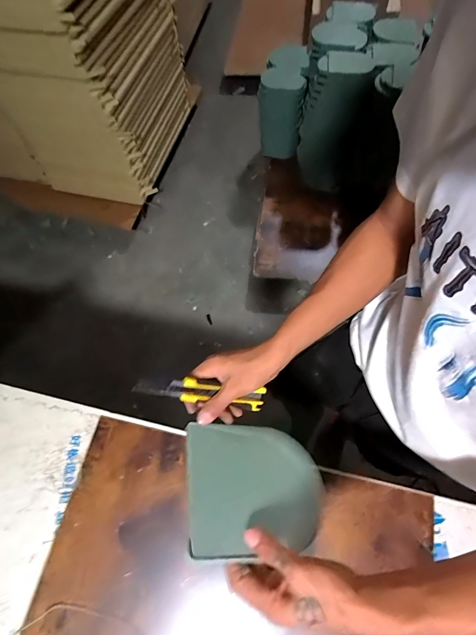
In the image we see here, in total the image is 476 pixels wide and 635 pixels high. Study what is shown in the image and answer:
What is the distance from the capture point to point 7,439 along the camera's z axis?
0.597 m

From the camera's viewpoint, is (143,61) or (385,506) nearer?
(385,506)

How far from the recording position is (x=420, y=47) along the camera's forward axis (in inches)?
55.34

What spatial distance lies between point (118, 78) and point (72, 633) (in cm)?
183.4

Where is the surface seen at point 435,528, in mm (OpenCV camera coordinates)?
(301, 320, 502)

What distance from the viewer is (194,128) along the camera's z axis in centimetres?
237.8

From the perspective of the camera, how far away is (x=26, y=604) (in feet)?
1.620

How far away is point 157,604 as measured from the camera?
48.4cm

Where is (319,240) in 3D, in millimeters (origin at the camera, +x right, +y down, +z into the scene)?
(391, -368, 1582)

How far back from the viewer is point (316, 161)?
160.0 centimetres

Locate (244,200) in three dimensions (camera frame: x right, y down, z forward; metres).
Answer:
(0.036, -0.680, 1.918)

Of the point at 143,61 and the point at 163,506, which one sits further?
the point at 143,61

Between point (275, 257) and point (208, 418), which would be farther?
point (275, 257)

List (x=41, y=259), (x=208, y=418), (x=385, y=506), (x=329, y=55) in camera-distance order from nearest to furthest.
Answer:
(x=208, y=418) → (x=385, y=506) → (x=329, y=55) → (x=41, y=259)

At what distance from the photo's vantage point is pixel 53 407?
24.11 inches

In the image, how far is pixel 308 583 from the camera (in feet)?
0.982

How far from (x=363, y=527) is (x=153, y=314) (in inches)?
48.85

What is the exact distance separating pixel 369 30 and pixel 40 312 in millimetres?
1983

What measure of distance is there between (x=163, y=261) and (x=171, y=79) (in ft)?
3.806

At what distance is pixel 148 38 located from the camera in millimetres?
1699

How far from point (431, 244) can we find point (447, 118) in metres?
0.090

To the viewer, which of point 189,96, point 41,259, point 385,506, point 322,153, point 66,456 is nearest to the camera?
point 385,506

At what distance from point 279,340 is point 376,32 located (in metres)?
1.680
